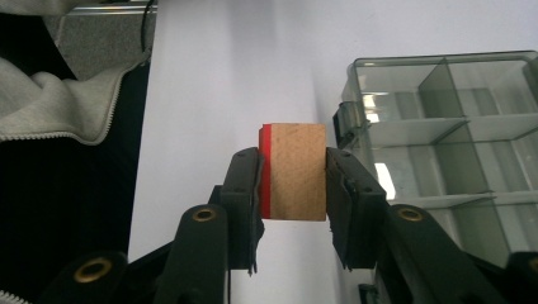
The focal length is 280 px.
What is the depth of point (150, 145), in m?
0.211
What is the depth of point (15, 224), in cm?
20.7
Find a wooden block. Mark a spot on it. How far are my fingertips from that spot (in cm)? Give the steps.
Where the fingertips would meet: pixel (290, 167), depth ~ 11.2 cm
Wooden block: pixel (292, 142), depth ~ 8.6 cm
Ahead = object depth - fingertip depth = 8.6 - 11.2 = -2.6 cm
Right of the fingertips ~ -0.1 cm
Down from the fingertips ~ -0.9 cm
Straight-line distance = sqrt(ahead**2 + right**2 + down**2) = sqrt((-2.6)**2 + (-0.1)**2 + (-0.9)**2) = 2.8 cm
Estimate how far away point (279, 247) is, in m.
0.185
